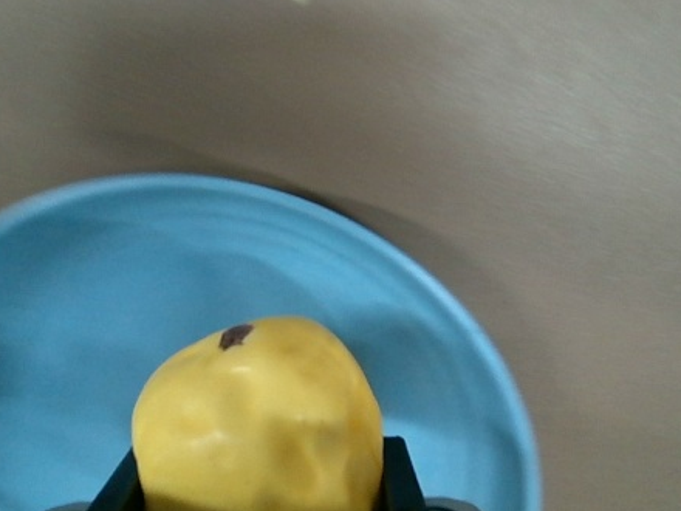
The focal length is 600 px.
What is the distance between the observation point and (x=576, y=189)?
0.167 metres

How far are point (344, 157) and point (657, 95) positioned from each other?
8.3cm

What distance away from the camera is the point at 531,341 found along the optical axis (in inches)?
7.12

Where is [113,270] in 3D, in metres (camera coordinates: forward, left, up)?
(0.177, 0.068, -0.004)

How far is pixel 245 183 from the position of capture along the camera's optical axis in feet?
0.520

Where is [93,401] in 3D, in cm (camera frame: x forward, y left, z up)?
(19.0, 8.0, -4.7)

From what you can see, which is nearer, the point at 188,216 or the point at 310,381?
the point at 310,381

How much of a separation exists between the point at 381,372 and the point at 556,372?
53mm

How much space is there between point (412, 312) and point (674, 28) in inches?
3.90

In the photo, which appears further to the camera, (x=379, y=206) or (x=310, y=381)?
(x=379, y=206)

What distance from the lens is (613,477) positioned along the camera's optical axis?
19.2 cm

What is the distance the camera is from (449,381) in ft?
0.577

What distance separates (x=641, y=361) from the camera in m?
0.181

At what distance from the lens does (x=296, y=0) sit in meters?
0.157

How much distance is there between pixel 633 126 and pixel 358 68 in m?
0.075

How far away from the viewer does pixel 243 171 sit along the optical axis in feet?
0.561

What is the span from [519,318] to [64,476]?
0.158 meters

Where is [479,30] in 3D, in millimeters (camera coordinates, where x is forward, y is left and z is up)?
(157, -36, 59)

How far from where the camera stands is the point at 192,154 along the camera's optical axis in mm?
170

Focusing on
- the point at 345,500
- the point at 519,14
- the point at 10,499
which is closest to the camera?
the point at 345,500

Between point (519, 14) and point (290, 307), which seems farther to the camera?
point (290, 307)

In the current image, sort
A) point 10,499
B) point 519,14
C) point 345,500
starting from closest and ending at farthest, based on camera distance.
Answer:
point 345,500, point 519,14, point 10,499

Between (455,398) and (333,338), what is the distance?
0.052 meters
